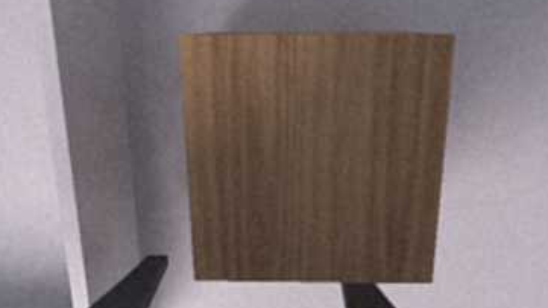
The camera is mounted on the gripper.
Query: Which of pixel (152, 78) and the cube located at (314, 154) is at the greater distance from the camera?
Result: Pixel (152, 78)
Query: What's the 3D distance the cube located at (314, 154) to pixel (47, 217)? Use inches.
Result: 4.5 in
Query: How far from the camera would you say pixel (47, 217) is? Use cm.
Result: 17.9 cm
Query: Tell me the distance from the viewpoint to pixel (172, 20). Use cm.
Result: 16.2 cm
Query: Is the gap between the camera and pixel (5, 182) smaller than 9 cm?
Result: No
